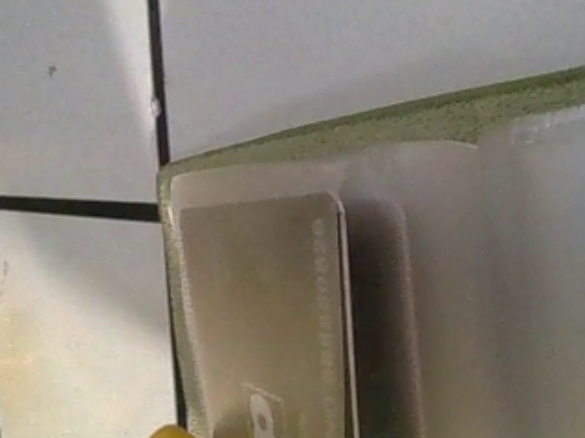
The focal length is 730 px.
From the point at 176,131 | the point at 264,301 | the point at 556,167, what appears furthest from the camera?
the point at 176,131

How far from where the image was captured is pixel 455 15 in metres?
0.097

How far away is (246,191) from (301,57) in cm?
2.3

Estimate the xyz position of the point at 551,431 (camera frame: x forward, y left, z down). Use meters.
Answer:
(0.088, -0.032, 0.027)

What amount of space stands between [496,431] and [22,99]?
14.4 cm

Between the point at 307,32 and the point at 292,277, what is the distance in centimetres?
3.9

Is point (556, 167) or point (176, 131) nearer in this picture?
point (556, 167)

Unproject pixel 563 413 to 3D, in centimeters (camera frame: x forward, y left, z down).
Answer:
(8.6, -3.4, 2.4)

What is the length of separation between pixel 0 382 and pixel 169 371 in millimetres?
92

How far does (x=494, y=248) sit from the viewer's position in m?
0.088

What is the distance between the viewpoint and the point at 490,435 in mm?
90

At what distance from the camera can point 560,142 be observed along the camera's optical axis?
3.38 inches

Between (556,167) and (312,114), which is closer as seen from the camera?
(556,167)

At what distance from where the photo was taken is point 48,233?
183 millimetres

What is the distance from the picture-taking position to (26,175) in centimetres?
18.8

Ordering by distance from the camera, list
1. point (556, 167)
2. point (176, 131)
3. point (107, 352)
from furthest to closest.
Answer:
point (107, 352) → point (176, 131) → point (556, 167)

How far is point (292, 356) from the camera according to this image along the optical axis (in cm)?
10.4

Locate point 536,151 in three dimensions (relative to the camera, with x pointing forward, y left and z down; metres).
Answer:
(0.087, -0.029, -0.008)

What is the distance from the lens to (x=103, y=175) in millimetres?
162

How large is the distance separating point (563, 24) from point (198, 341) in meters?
0.081

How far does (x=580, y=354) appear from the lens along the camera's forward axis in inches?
3.33

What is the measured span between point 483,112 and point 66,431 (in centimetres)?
14.6

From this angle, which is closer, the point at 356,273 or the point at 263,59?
the point at 356,273
